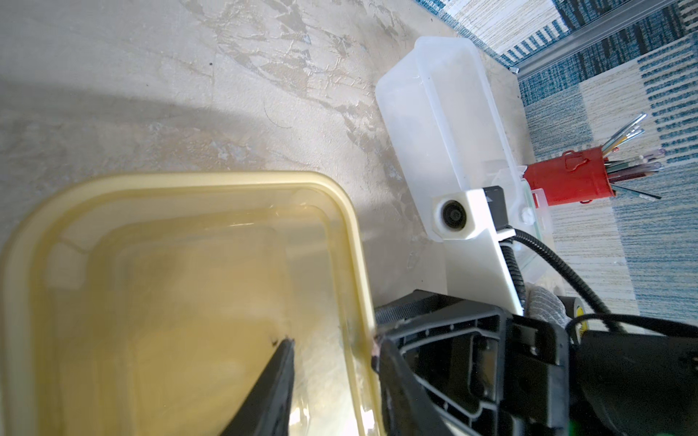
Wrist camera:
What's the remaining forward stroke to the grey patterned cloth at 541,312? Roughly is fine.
Approx. 4 centimetres.

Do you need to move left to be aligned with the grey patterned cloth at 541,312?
No.

